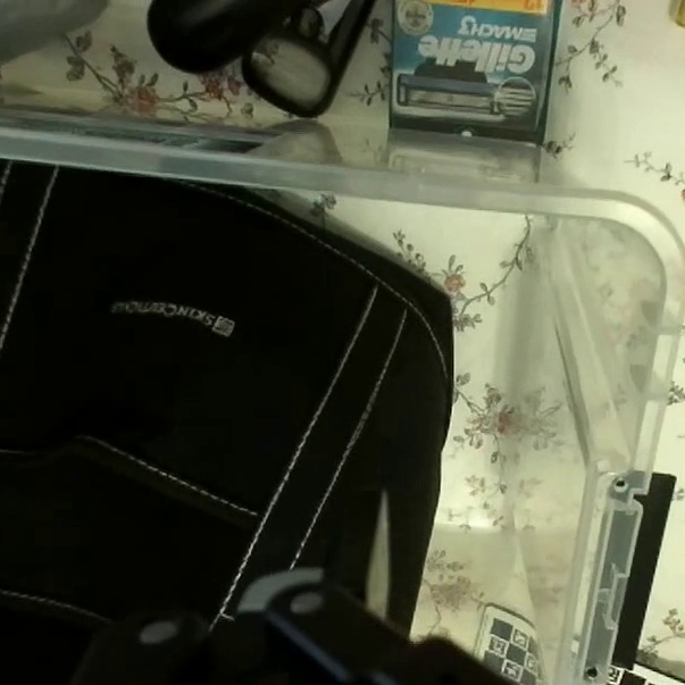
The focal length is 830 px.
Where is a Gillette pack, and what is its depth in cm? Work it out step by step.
Pixel: (469, 66)
Opposite edges: (391, 53), (547, 72)
Span in the image = sqrt((547 - 391)^2 + (72 - 53)^2) = 157 px
True span: about 9.2 cm
Distance from the camera = focal length * true span / span in the image = 830 * 9.2 / 157 = 48.6 cm
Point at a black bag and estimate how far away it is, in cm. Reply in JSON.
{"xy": [125, 374], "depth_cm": 45.7}
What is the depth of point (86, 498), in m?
0.44
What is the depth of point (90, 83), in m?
0.55
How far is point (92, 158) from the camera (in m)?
0.31
